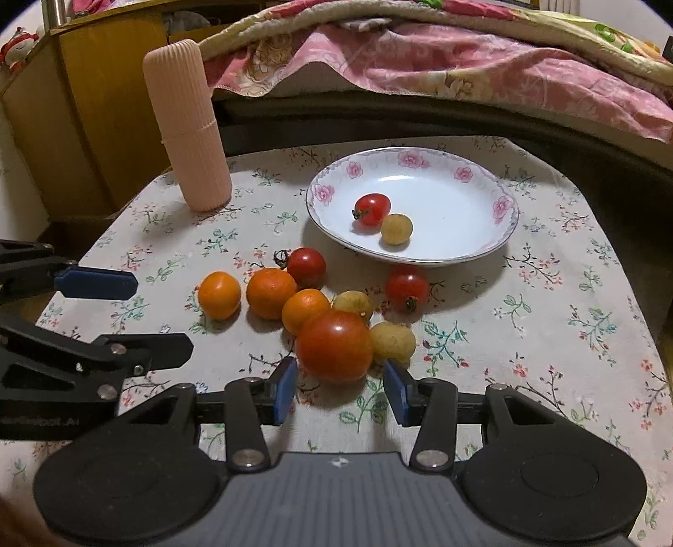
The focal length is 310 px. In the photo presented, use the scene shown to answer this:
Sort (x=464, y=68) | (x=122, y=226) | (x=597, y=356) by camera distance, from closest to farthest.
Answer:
1. (x=597, y=356)
2. (x=464, y=68)
3. (x=122, y=226)

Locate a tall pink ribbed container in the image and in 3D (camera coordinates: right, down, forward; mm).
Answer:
(189, 126), at (-143, -159, 245)

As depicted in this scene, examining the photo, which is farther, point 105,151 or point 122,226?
point 105,151

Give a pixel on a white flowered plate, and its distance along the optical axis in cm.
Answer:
(458, 210), 27.4 cm

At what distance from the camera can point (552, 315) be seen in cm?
19.6

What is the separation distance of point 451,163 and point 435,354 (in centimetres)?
21.2

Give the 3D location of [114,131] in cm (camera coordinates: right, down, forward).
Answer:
(-54.4, -38.9, 54.0)

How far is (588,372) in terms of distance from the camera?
0.529 feet

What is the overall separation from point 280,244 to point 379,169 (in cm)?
13.6

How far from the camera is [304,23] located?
27.2cm

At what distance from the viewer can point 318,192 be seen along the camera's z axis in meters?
0.27

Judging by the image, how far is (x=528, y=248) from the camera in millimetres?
244

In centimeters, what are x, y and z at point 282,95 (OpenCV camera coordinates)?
(-7.3, -25.6, 34.5)

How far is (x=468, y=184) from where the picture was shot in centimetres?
28.6

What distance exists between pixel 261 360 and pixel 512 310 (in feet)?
0.59

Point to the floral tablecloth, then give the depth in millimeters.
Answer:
(567, 294), 205 millimeters

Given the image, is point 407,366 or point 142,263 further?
point 142,263

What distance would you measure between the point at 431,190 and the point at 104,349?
30.0 cm

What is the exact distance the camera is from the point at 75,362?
3.12 inches

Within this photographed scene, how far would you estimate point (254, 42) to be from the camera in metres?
0.30

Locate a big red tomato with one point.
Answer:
(334, 344)

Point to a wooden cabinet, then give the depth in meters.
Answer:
(105, 105), 0.480 meters
